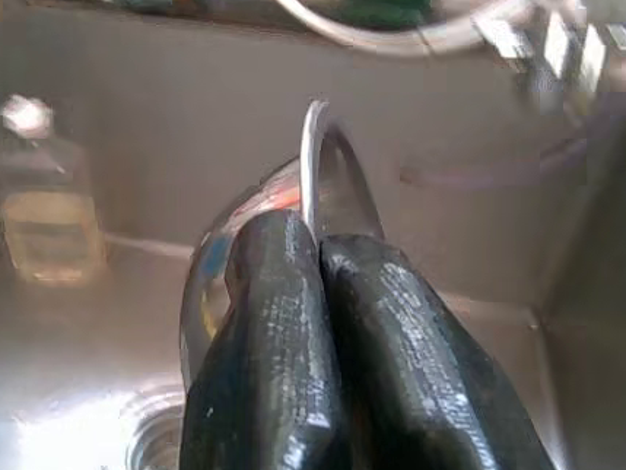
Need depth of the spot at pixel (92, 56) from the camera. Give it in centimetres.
45.6cm
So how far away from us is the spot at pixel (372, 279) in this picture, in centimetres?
7.5cm
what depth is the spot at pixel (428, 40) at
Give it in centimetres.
39.9cm
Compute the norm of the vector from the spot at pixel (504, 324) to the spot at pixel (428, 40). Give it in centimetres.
24.2cm
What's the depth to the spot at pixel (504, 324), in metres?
0.499m
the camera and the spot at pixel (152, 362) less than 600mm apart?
yes
